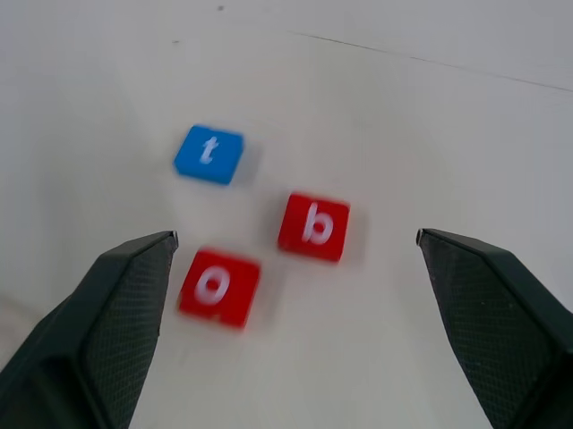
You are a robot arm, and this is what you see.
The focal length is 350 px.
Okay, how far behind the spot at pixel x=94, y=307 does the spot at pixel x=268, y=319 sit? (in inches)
3.6 inches
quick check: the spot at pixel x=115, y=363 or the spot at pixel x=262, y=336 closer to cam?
the spot at pixel x=115, y=363
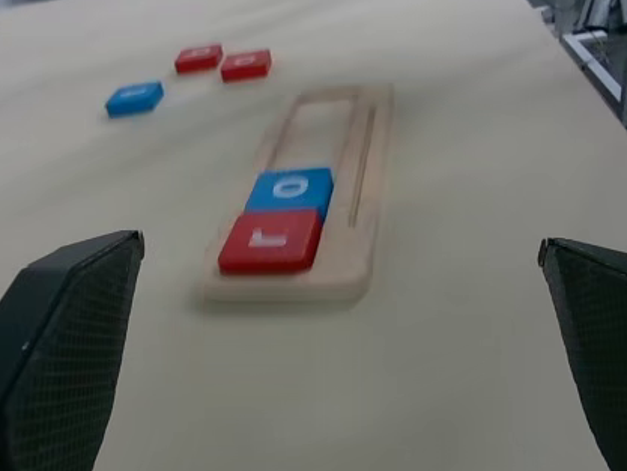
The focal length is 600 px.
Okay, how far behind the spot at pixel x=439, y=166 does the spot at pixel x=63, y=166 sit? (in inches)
2.6 inches
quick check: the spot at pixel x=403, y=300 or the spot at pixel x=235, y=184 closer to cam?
the spot at pixel x=403, y=300
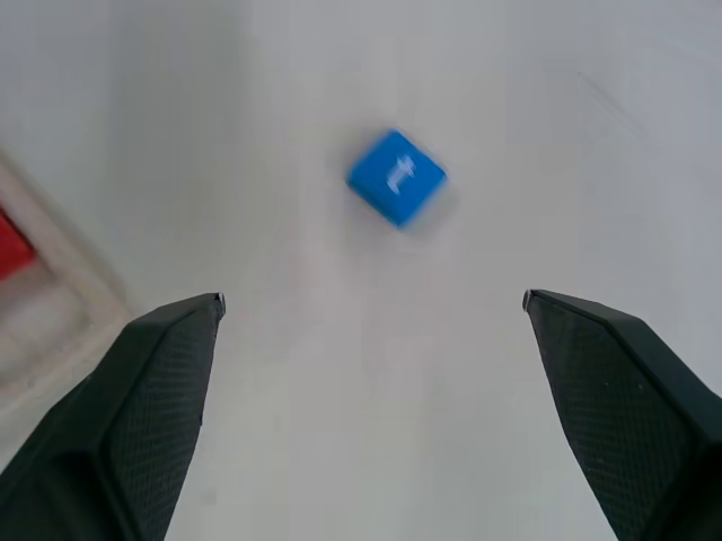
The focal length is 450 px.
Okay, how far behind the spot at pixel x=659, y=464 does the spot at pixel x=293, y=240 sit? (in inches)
4.5 inches
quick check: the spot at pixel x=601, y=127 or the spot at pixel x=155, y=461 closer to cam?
the spot at pixel x=155, y=461
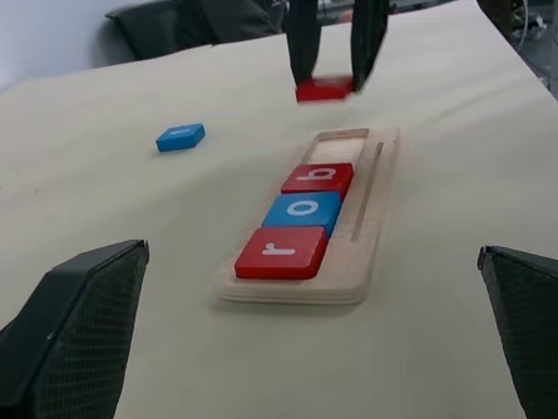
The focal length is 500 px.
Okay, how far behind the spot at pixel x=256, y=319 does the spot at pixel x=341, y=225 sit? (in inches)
1.2 inches
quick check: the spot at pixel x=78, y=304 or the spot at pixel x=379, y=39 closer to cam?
the spot at pixel x=78, y=304
